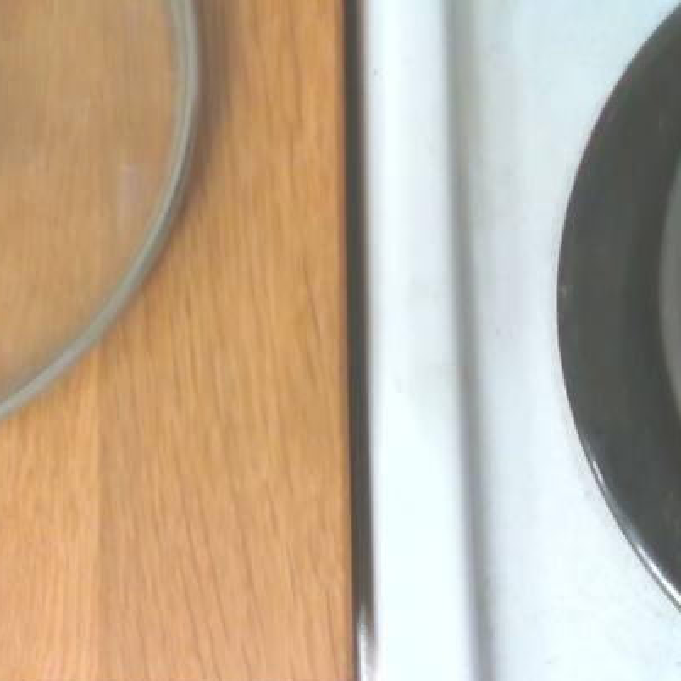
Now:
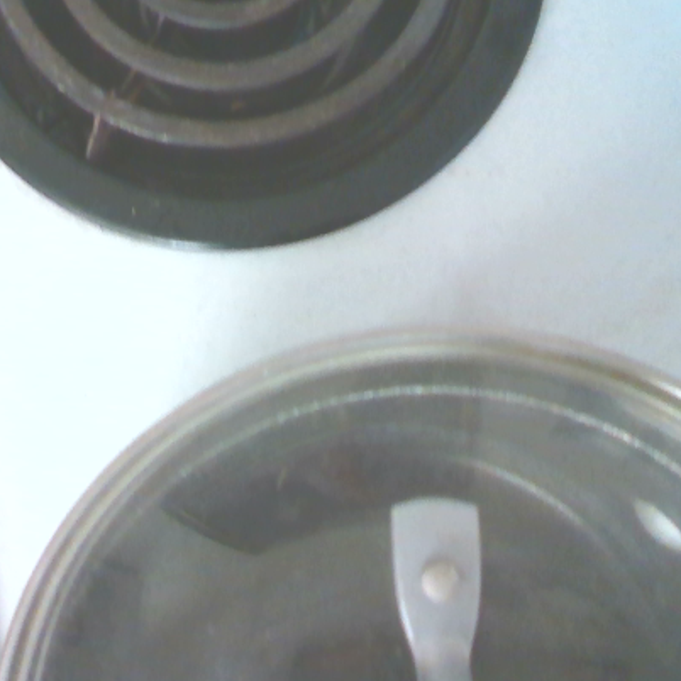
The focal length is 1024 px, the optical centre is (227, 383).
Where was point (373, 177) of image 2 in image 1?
out of view
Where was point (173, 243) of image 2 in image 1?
out of view
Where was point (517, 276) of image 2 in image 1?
out of view
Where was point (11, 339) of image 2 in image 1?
out of view
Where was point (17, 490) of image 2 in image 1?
out of view
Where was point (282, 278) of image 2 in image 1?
out of view
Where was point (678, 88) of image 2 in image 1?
out of view
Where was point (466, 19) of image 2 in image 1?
out of view
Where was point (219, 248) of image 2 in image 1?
out of view
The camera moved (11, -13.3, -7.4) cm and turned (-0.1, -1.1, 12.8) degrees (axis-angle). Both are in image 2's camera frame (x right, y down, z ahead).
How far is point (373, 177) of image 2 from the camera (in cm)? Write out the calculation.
In image 1: out of view, so can't triangulate
Depth ~ 29.0 cm
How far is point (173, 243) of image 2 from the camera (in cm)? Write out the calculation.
In image 1: out of view, so can't triangulate
Depth ~ 29.2 cm
